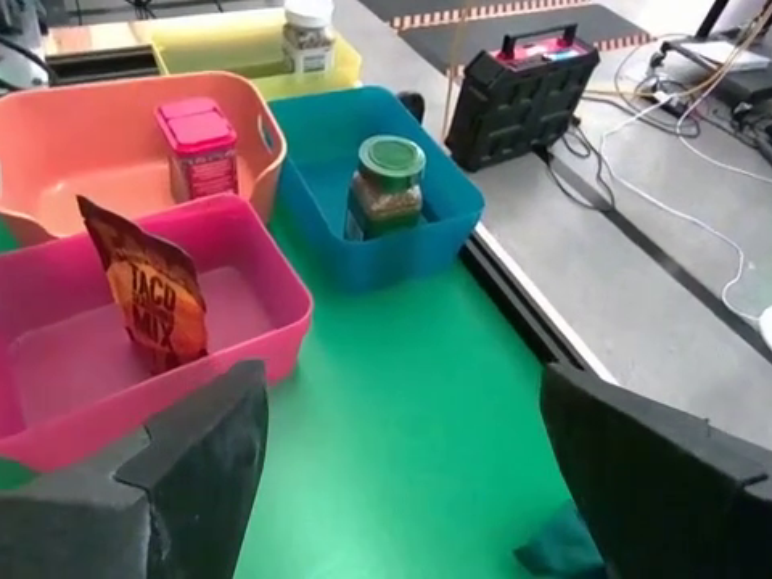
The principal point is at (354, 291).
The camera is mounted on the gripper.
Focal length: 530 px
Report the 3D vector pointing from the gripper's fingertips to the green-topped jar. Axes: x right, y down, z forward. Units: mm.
(6, -79, 247)

